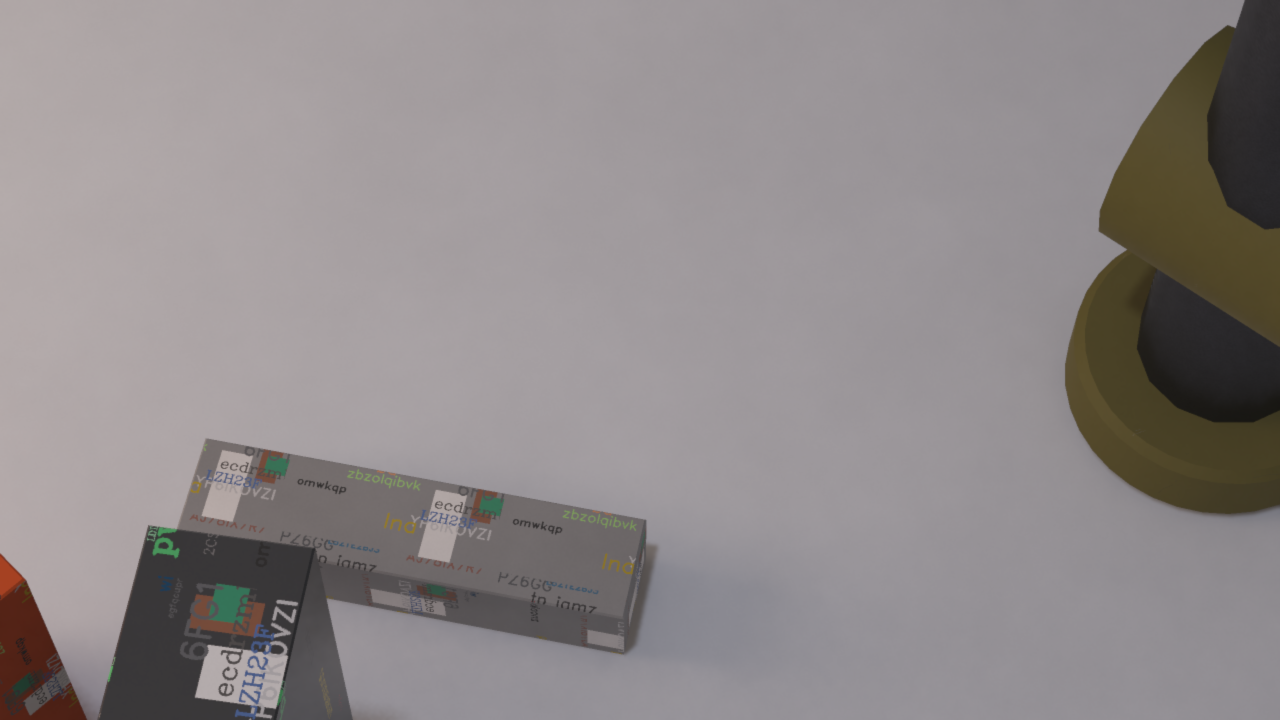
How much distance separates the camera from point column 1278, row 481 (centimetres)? 112.0 cm.
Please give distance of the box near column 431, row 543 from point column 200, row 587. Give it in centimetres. 20.4 cm.
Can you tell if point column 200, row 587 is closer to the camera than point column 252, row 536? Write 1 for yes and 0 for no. 1
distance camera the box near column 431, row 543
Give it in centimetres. 109.4 cm.
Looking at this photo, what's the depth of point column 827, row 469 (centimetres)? 115.3 cm.
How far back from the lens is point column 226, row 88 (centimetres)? 124.8 cm.
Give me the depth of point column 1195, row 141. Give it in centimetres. 101.1 cm.
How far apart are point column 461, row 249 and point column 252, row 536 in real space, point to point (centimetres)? 18.0 cm.
